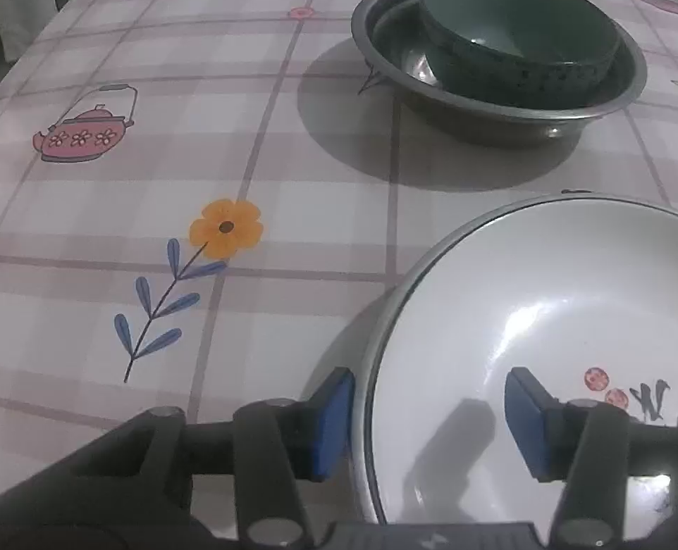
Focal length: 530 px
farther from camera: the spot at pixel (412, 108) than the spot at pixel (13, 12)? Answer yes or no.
No.
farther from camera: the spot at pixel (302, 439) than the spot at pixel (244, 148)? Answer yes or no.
No.
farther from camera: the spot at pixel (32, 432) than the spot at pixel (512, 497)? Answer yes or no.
Yes.
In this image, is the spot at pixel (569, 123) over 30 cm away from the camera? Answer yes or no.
No.
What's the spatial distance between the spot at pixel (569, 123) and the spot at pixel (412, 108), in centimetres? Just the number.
8.8
